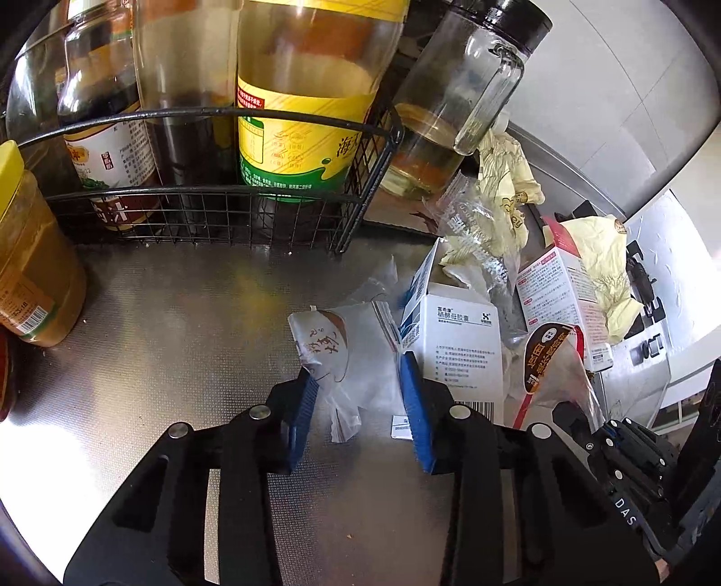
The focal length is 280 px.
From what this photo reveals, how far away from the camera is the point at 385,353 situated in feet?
0.50

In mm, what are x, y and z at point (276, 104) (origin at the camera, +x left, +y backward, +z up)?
(33, -86, 72)

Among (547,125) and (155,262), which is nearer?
(155,262)

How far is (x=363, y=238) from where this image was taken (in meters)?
0.20

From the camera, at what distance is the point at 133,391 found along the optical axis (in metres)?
0.10

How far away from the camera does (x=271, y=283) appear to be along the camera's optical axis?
159mm

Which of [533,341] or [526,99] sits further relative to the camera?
[526,99]

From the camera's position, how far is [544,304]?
0.624ft

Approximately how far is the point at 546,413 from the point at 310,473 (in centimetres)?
18.6

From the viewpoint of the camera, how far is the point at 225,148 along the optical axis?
0.12 meters

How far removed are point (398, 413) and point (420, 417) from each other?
0.07 meters

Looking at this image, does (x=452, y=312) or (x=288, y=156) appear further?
(x=452, y=312)

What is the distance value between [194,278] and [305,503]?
5.47 inches

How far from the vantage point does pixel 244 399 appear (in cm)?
12.4

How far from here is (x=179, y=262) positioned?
0.14m

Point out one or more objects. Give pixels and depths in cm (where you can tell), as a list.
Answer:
- white-blue medicine box (455, 343): 12.4 cm
- yellow-lidded jar (32, 253)
- tilted glass jar (460, 86)
- steel counter (180, 325): 12.9 cm
- clear wrapper (478, 235)
- black wire rack (216, 217)

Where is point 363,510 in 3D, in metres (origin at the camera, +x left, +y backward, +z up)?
(-0.002, -0.114, -0.118)

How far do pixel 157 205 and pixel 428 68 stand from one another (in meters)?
0.19
